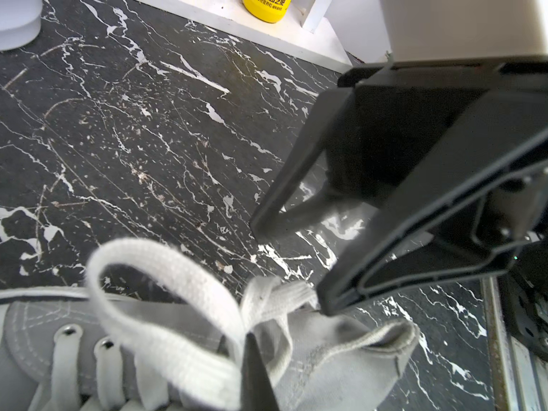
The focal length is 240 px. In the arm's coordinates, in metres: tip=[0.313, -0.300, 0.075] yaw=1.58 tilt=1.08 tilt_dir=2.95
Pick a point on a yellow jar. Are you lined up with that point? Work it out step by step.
Yellow jar: pixel (272, 15)
Going straight down, the gripper lands at: (201, 355)
Error right in the picture ≈ 0.061 m
Error up in the picture ≈ 0.407 m
Picture right, in the arm's axes = (cos(yaw), sin(yaw)) = (cos(1.58), sin(1.58)) = (-0.009, 1.000)
Picture up, in the arm's axes = (-sin(yaw), cos(yaw)) = (-1.000, -0.009)
Move = error right * picture right + error up * picture up = 0.061 * (-0.009, 1.000) + 0.407 * (-1.000, -0.009) = (-0.408, 0.057) m
Goal = tip + move = (0.313, -0.300) + (-0.408, 0.057) = (-0.095, -0.243) m
Distance to move = sqrt((-0.408)^2 + 0.057^2) = 0.412 m
Lined up (within 0.02 m)? 0.412 >= 0.02, so no
